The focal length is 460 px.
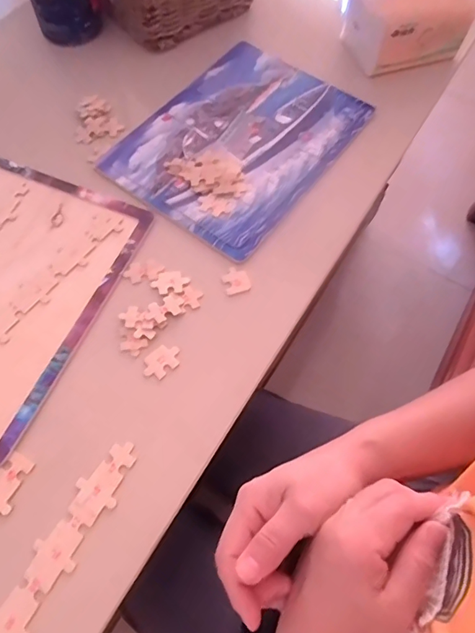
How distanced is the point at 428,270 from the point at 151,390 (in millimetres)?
993

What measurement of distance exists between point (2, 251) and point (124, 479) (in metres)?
0.278

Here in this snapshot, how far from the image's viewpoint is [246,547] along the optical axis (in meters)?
0.273

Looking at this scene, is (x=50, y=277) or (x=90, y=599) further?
(x=50, y=277)

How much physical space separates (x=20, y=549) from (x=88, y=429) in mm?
106

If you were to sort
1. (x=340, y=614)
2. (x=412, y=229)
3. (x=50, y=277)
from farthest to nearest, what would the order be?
(x=412, y=229) > (x=50, y=277) > (x=340, y=614)

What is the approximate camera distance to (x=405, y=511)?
0.267 m

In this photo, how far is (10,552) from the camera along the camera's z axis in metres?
0.375

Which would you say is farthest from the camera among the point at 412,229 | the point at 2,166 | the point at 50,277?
the point at 412,229

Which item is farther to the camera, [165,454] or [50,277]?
[50,277]

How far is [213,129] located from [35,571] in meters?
0.501

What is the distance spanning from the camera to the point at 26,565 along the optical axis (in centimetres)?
37.1

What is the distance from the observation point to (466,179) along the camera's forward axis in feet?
5.675

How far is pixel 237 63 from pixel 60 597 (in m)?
0.633

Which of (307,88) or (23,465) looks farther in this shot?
(307,88)

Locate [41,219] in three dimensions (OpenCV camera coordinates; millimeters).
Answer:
(-219, -108, 513)

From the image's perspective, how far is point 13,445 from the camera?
0.409 meters

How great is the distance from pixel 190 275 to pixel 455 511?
32.2 centimetres

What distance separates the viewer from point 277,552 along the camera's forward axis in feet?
0.887

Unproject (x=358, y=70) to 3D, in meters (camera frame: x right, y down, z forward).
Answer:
(0.170, -0.346, 0.646)

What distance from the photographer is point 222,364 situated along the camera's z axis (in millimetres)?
451

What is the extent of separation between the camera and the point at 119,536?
37.8 centimetres

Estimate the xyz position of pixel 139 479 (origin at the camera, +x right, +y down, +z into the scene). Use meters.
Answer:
(-0.086, 0.142, 0.401)
